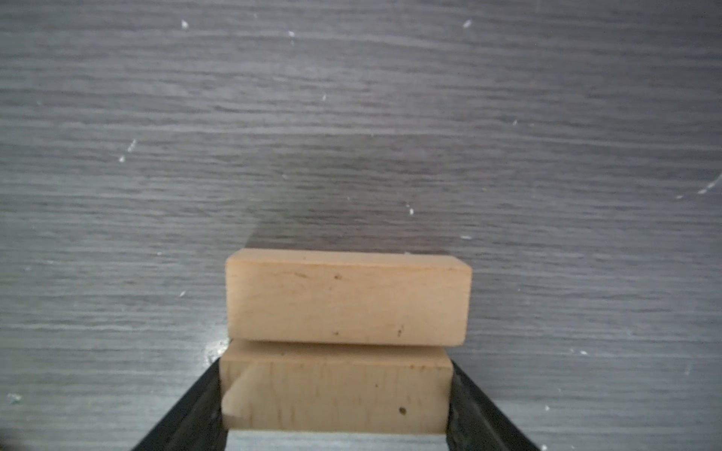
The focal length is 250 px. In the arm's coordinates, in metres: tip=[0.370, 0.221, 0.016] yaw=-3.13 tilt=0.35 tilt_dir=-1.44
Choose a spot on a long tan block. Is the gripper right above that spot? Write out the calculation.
Long tan block: at (289, 386)
Spot straight below the gripper: (346, 370)
Offset right in the picture ≈ -0.016 m
Offset up in the picture ≈ 0.010 m, after correcting for the viewing angle (in raw pixels, the point is below the landing spot)
Picture right, in the arm's axes = (cos(yaw), sin(yaw)) = (cos(-3.13), sin(-3.13)) = (-1.000, -0.012)
Picture up, in the arm's axes = (-sin(yaw), cos(yaw)) = (0.012, -1.000)
Move = offset right × picture right + offset up × picture up = -0.016 × (-1.000, -0.012) + 0.010 × (0.012, -1.000) = (0.016, -0.010) m
Target = tip + move = (0.370, 0.221) + (0.016, -0.010) = (0.386, 0.211) m
Length of the move = √(0.016² + (-0.010)²) = 0.019 m
Lined up (within 0.02 m)? 0.019 < 0.02, so yes
